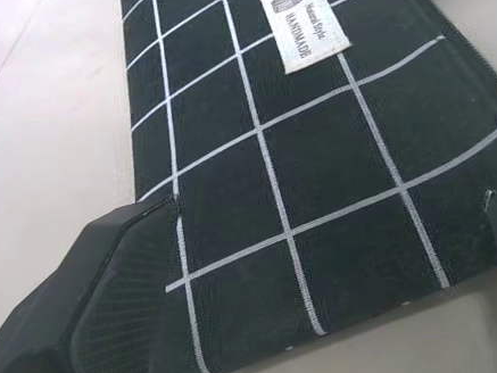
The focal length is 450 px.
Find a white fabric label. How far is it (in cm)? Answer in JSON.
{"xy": [304, 21], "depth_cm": 16.5}
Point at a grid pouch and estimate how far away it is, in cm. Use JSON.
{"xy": [306, 163], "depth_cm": 13.4}
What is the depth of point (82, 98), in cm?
23.5
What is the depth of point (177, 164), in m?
0.157
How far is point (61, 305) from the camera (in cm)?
6.1
